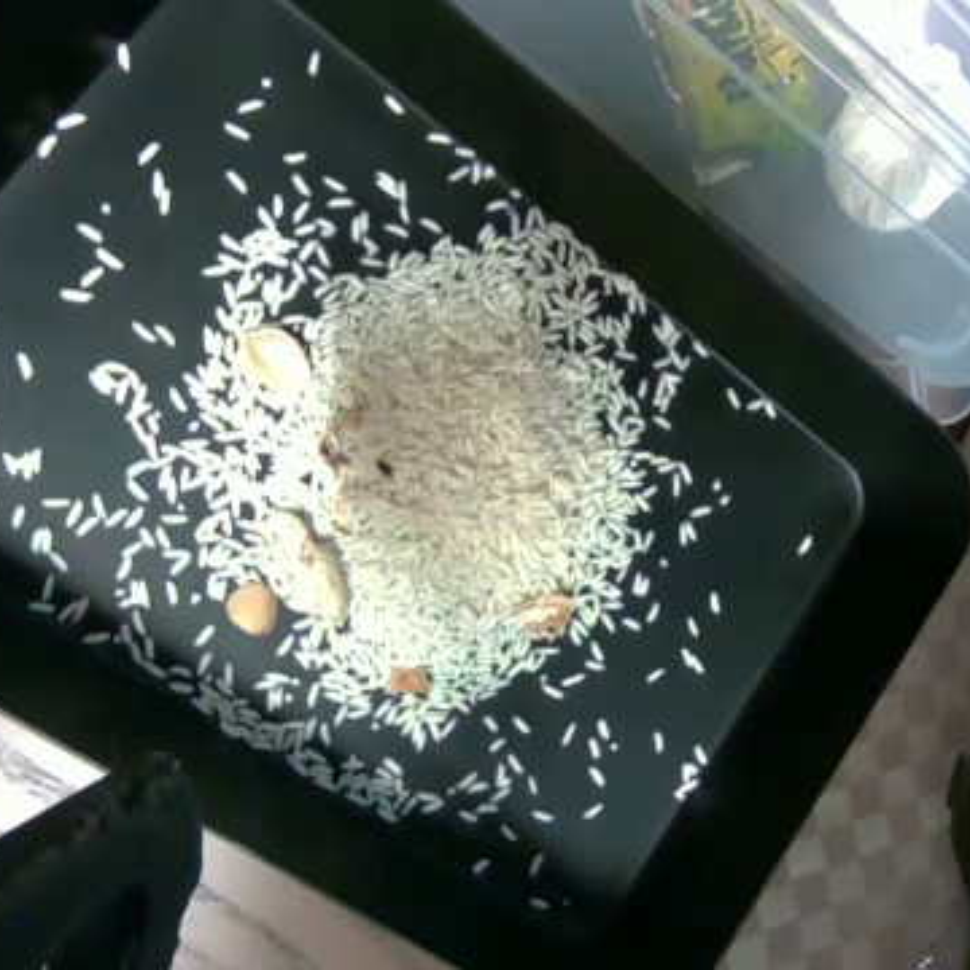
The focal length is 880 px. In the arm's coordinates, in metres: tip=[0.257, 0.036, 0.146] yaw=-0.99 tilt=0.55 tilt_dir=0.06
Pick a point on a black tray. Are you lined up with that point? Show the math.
Black tray: at (661, 877)
Where the gripper would land: (404, 613)
Offset right in the image ≈ 0.075 m
Offset up in the image ≈ -0.079 m
Image right, in the arm's axes = (cos(yaw), sin(yaw)) = (cos(-0.99), sin(-0.99)) = (0.549, -0.836)
Image up, in the arm's axes = (-sin(yaw), cos(yaw)) = (0.836, 0.549)
Move = offset right · image right + offset up · image up = 0.075 · (0.549, -0.836) + (-0.079) · (0.836, 0.549) = (-0.025, -0.106) m
New position = tip + move = (0.257, 0.036) + (-0.025, -0.106) = (0.232, -0.070) m
Distance to move = √((-0.025)² + (-0.106)²) = 0.109 m
Lined up (within 0.02 m)? 0.109 ≥ 0.02, so no
